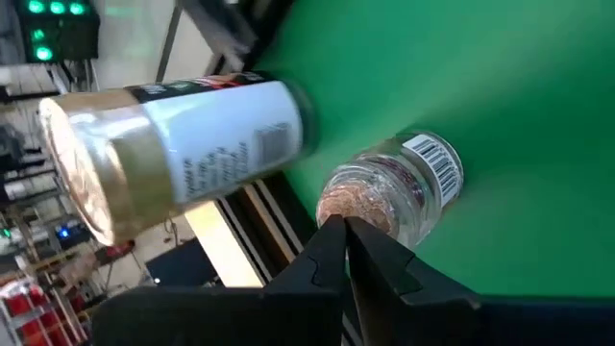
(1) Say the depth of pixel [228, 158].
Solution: Roughly 0.141 meters.
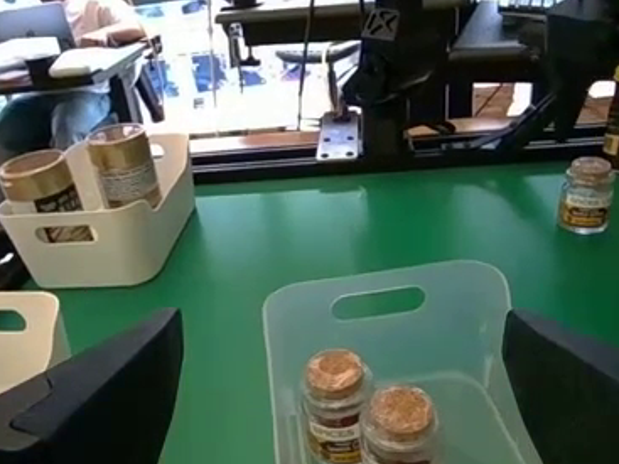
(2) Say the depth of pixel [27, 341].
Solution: Roughly 0.352 meters.
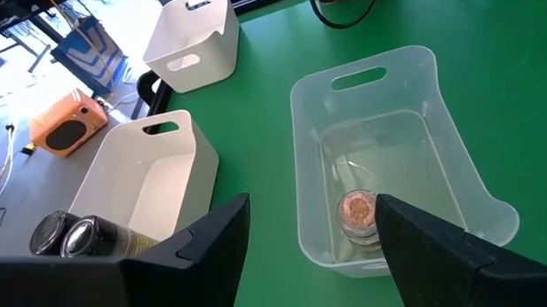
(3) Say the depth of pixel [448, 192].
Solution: Roughly 0.266 meters.
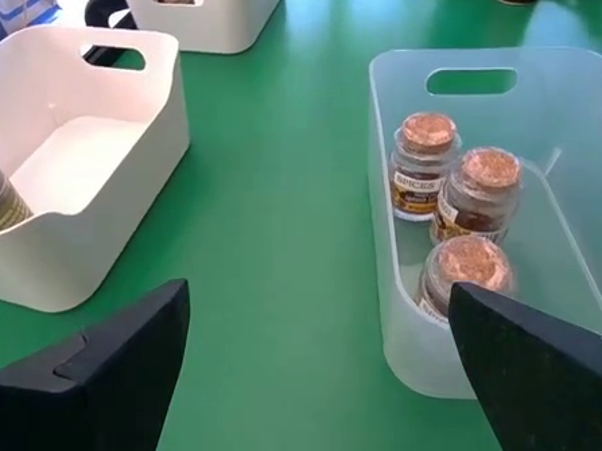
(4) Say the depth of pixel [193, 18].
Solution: Roughly 0.412 meters.
